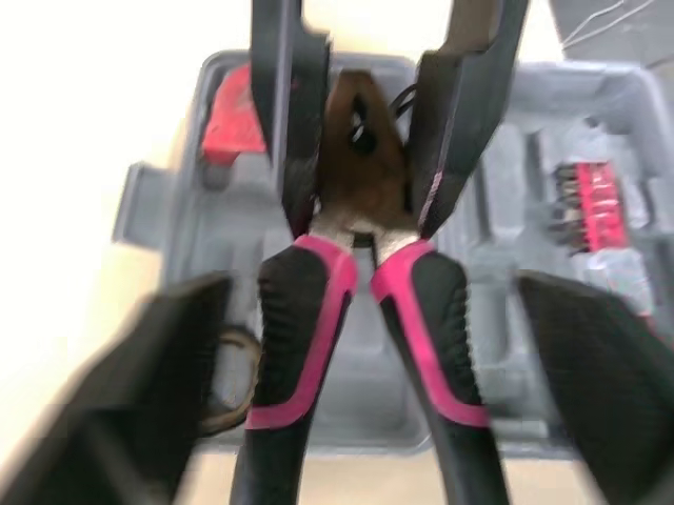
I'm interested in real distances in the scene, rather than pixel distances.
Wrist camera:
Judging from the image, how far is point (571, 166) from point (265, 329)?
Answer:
19.0 cm.
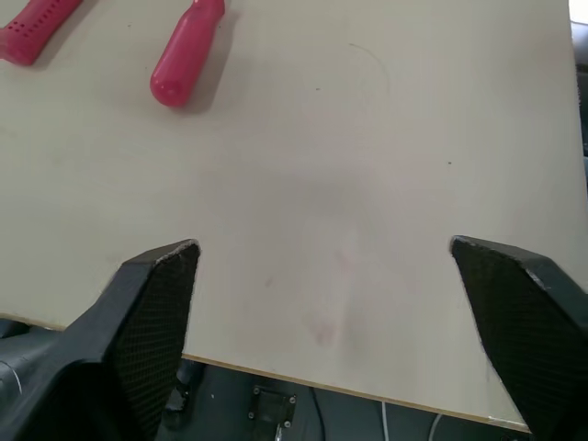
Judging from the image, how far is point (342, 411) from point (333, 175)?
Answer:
11.2 cm.
